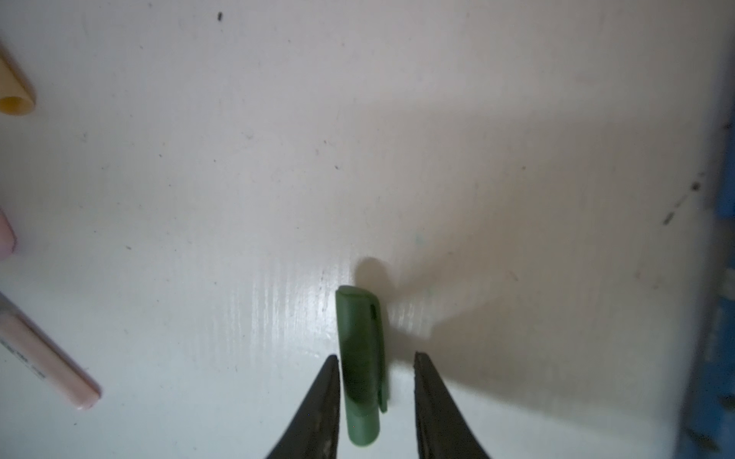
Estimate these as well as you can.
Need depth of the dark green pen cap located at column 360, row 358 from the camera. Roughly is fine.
approx. 10 centimeters

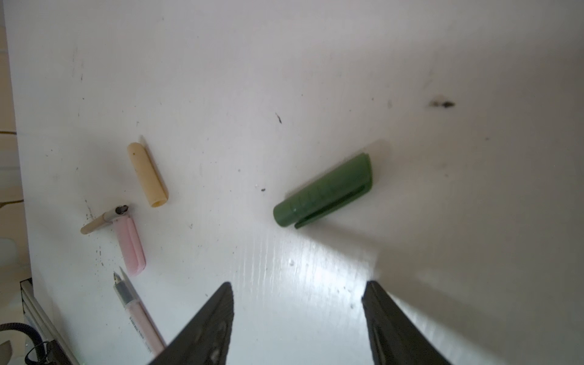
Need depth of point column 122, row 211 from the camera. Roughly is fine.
approx. 21 centimeters

